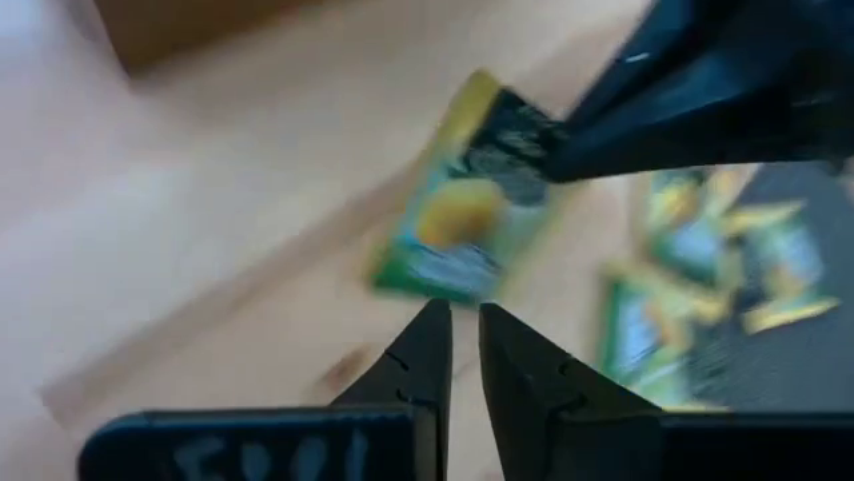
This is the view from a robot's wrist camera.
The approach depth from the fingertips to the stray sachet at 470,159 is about 31 mm.
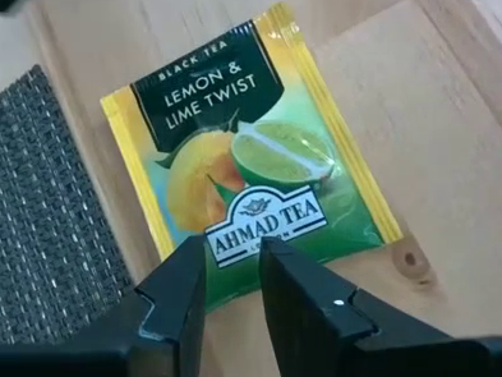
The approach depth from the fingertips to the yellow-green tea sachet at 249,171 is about 18 mm.
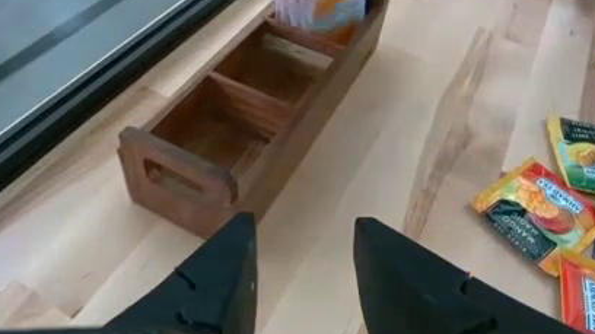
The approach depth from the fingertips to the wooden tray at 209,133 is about 217 mm.
